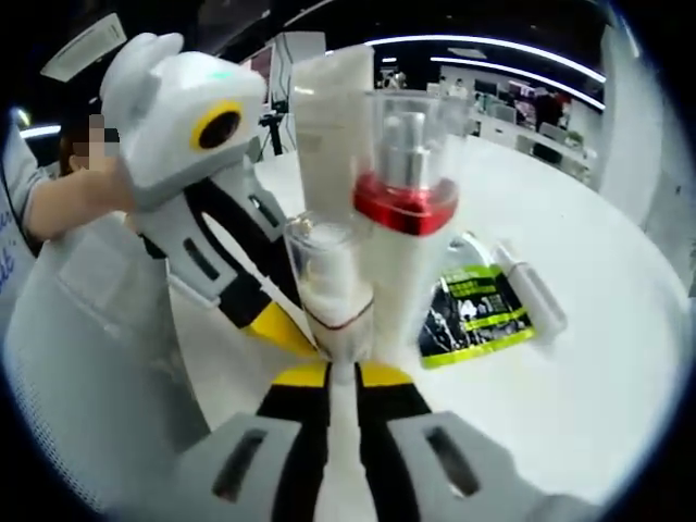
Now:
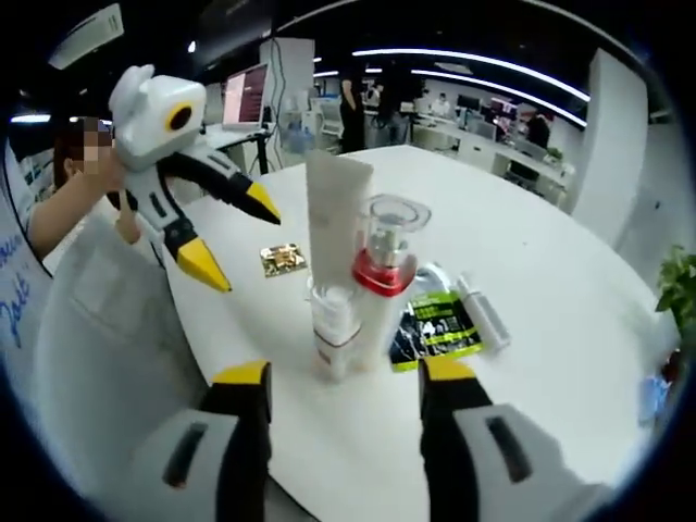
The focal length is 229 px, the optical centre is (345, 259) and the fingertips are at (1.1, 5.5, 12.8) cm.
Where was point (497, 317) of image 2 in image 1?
[549, 294]
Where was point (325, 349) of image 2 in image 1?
[319, 334]
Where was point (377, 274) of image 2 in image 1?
[395, 198]
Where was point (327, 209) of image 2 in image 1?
[317, 127]
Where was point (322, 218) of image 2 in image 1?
[311, 139]
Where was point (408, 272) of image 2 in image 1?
[443, 202]
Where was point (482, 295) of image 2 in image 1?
[529, 267]
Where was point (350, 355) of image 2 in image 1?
[360, 344]
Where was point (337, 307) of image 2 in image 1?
[326, 250]
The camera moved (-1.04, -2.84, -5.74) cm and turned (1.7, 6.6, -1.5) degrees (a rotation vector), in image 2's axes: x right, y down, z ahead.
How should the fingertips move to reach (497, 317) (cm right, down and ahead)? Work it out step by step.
Same point in image 1: (549, 294)
Lens distortion: too large to triangulate
Depth ≈ 22.6 cm
Right of the camera ≈ 18.3 cm
Down from the camera ≈ 7.0 cm
Offset = (right, down, depth) − fingertips = (18.3, 7.0, 22.6) − (1.1, 5.5, 12.8) = (17.2, 1.5, 9.8) cm
Would the fingertips close on that exact spot? no
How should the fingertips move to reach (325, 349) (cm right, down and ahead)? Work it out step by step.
Same point in image 1: (319, 334)
Lens distortion: small
Corrected for the turn = (319, 334) rotated by (-1.7, -6.6, 1.5) degrees = (289, 342)
Parallax in x = 289 − 325 = -36 px
Pixels from centre = 289 − 345 = -56 px
Depth = (focal length × move right − pixels from centre × move ahead) ÷ parallax = (229 × (-1.04) − (-56) × (-5.74)) ÷ (-36) = (-238.16 − 321.44) ÷ (-36) = -559.6 ÷ (-36) = 15.5 cm
Right of the camera ≈ -1.5 cm
Down from the camera ≈ 6.5 cm
Offset = (right, down, depth) − fingertips = (-1.5, 6.5, 15.5) − (1.1, 5.5, 12.8) = (-2.6, 1.0, 2.7) cm
Would the fingertips close on that exact spot? no
